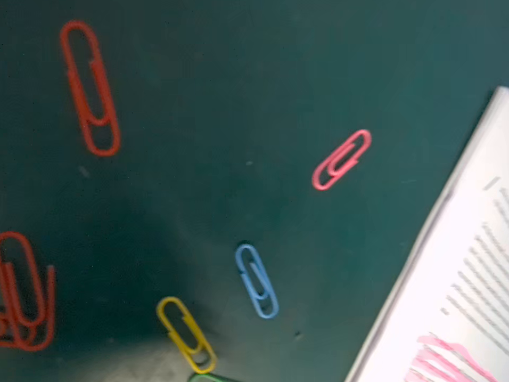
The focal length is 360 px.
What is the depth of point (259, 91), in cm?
10.8
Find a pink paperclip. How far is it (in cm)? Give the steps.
Location: (328, 164)
Endpoints: (313, 185), (370, 134)
Size in pixels = √((370 − 313)² + (185 − 134)²) = 76 px
Real size ≈ 2.9 cm
Distance = focal length × real size / size in pixels = 360 × 2.9 / 76 = 13.7 cm
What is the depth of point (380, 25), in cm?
12.4
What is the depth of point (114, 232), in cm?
9.7
